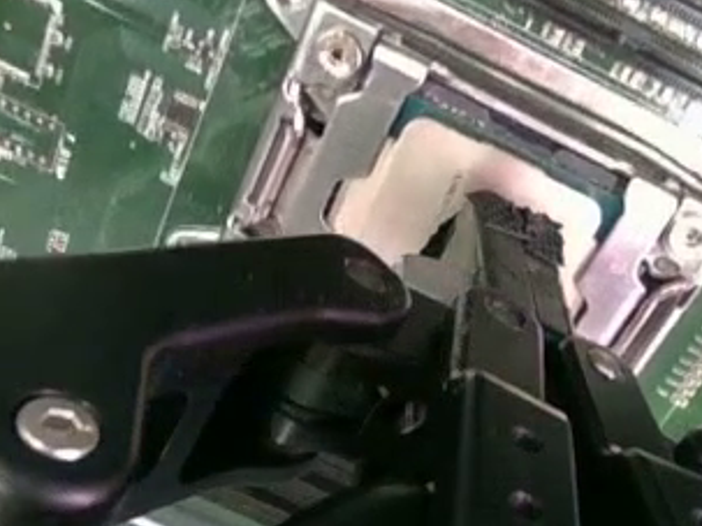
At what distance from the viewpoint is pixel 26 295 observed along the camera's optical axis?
8.2 centimetres

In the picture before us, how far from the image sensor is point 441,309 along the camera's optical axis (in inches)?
4.77

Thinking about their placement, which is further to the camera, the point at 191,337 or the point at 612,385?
the point at 612,385

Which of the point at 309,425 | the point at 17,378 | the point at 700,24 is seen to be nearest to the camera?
the point at 17,378

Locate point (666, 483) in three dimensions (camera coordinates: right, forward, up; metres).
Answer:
(0.033, 0.094, -0.023)

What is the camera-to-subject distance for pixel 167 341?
0.278 ft

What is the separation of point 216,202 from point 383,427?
0.275 ft

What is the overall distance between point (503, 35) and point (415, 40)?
0.049 ft

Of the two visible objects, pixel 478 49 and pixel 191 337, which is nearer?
pixel 191 337

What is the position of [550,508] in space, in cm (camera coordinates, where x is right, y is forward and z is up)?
(1.8, 8.1, -2.2)

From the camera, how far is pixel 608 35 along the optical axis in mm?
151

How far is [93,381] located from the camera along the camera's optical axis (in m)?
0.076

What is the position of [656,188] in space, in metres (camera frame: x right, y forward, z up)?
(0.053, 0.157, 0.013)

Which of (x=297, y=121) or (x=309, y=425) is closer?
(x=309, y=425)

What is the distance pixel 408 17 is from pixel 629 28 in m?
0.037

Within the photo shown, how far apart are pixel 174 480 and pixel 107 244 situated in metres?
0.102

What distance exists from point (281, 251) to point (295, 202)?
6.4 centimetres

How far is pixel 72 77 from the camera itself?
17.7cm

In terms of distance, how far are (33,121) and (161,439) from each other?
4.29 inches

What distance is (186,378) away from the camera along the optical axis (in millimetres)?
90

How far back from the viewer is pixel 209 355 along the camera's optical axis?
0.091 metres

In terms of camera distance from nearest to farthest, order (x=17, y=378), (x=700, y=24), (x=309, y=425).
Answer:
(x=17, y=378)
(x=309, y=425)
(x=700, y=24)

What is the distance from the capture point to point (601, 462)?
102mm
